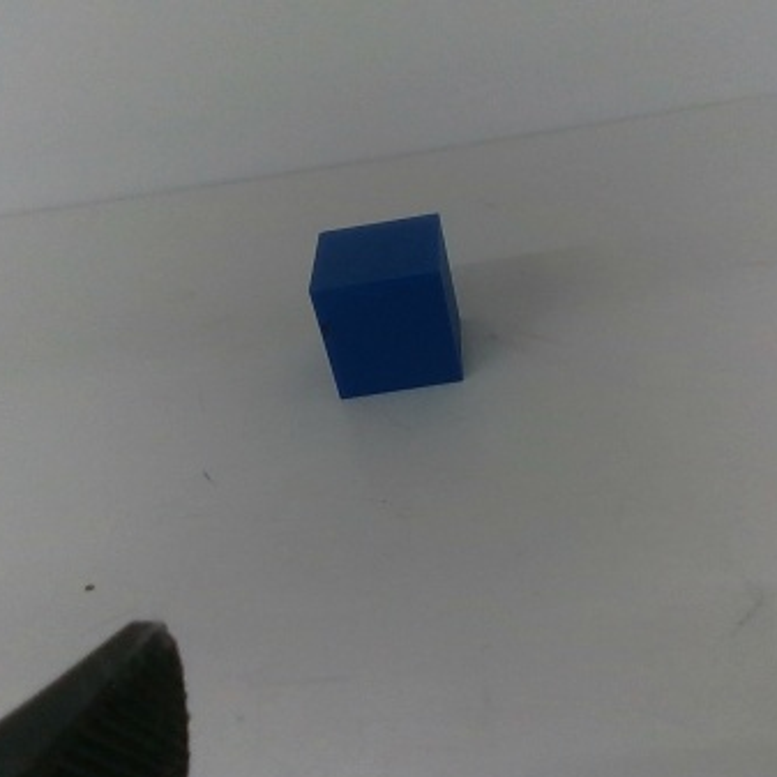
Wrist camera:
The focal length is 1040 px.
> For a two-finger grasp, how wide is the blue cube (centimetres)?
I'd say 5.4 cm.
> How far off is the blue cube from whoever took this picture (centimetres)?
39.8 cm.
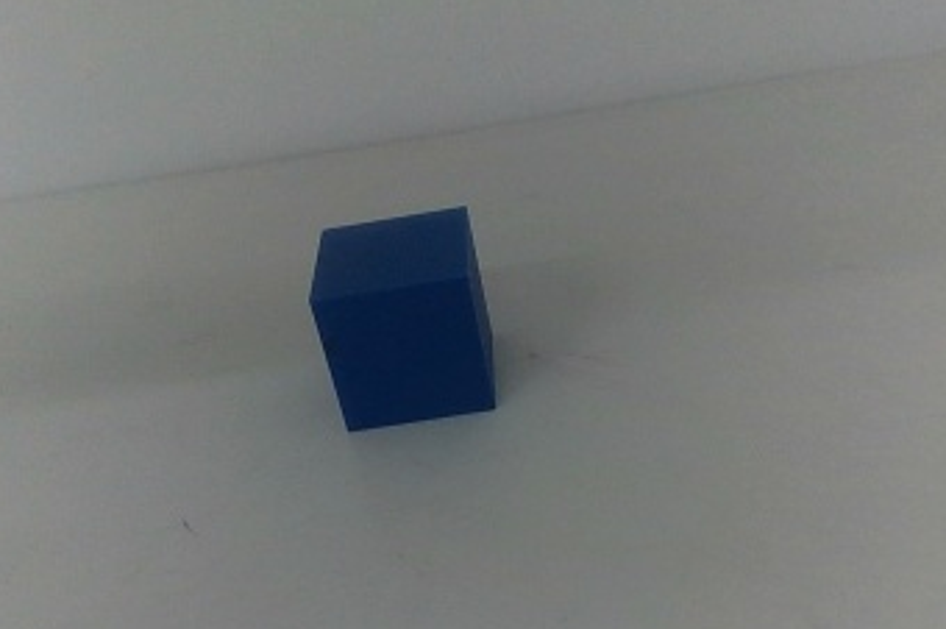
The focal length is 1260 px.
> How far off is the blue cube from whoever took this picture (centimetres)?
39.9 cm.
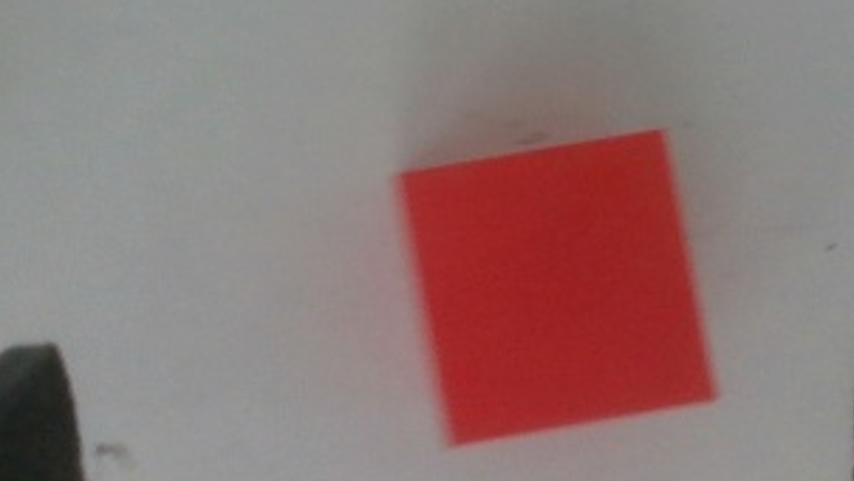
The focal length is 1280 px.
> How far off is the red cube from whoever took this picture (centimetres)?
22.4 cm.
